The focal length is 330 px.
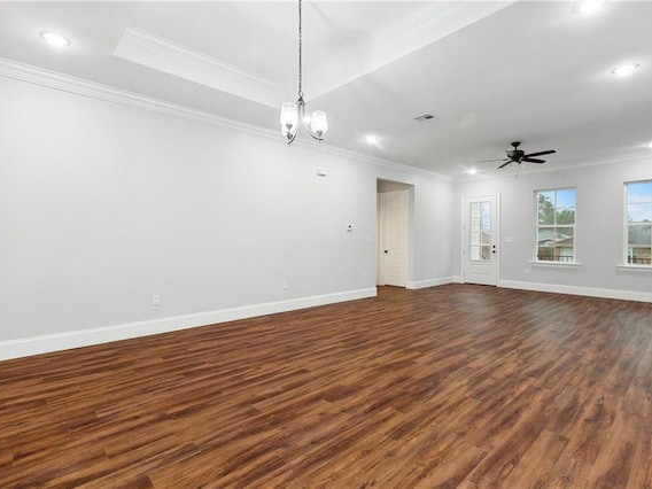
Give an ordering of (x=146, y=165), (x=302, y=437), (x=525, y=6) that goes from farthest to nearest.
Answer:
(x=146, y=165)
(x=525, y=6)
(x=302, y=437)

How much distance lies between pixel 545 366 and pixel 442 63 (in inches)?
121

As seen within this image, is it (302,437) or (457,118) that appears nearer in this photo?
(302,437)

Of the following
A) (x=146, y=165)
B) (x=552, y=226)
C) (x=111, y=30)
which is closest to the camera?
(x=111, y=30)

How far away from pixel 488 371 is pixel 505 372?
15 cm

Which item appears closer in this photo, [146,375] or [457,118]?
[146,375]

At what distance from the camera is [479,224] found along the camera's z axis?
28.5 ft

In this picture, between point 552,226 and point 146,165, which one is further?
point 552,226

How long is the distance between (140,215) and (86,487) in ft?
10.3

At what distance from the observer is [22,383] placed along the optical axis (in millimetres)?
2815

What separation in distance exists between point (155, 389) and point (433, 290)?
20.5 ft

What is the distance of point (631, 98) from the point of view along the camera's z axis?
3.85 metres

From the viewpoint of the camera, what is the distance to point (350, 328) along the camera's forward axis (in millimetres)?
4400

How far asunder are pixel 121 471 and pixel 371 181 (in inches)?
239

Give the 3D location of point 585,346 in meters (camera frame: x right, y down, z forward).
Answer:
(2.96, 1.15, 3.63)

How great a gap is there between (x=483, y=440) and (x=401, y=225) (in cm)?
649

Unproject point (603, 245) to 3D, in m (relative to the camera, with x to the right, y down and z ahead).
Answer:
(5.83, 0.01, 6.69)

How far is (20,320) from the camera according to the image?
3.45 meters

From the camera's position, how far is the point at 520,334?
408 centimetres

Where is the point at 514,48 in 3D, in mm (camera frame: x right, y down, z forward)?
(1687, -1744, 2874)

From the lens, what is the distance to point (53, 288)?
361cm

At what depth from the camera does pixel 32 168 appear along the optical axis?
3522 mm

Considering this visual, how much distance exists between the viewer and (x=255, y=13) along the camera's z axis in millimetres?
2904
